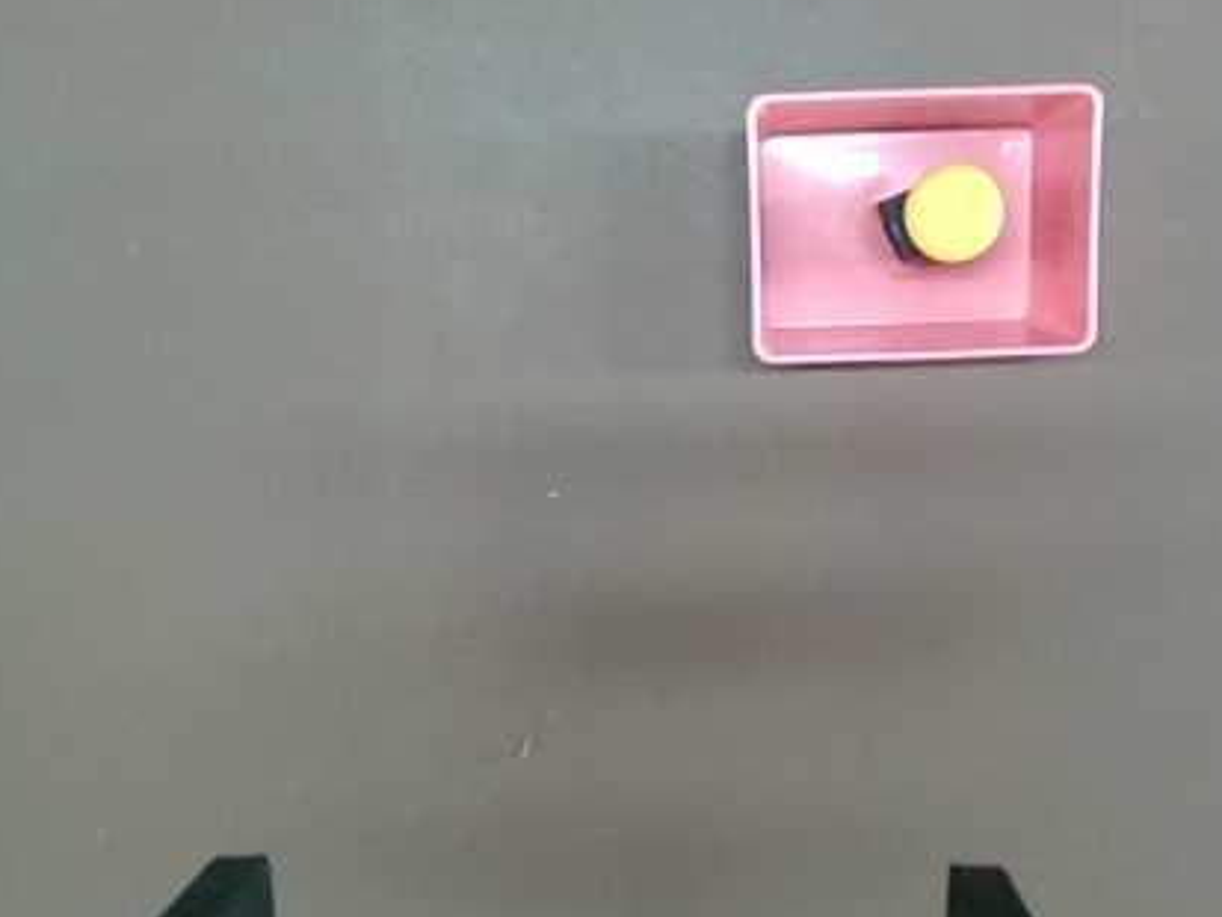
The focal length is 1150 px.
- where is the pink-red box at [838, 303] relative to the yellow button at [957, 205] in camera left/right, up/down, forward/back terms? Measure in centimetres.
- 3.7 cm to the left; 2.6 cm down; 8.8 cm forward
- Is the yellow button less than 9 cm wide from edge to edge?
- Yes
